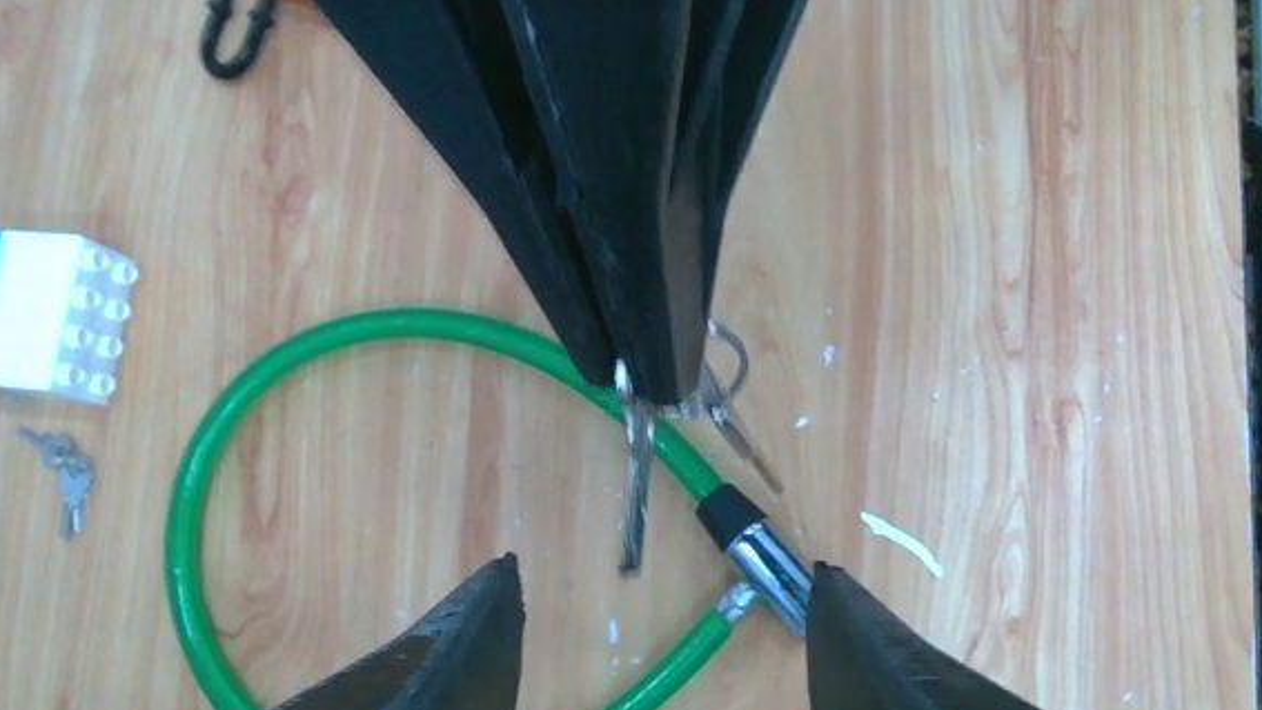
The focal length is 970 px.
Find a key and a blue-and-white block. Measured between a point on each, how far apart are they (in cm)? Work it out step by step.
Key: at (76, 470), depth ≈ 40.1 cm
Blue-and-white block: at (36, 314), depth ≈ 37.9 cm
Gap across the image ≈ 6.2 cm
Depth gap = 40.1 − 37.9 = 2.2 cm
Straight-line distance = √(gap across the image² + depth gap²) = √(6.2² + 2.2²) = 6.6 cm
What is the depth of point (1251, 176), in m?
0.33
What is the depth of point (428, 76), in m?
0.09
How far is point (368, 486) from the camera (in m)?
0.38
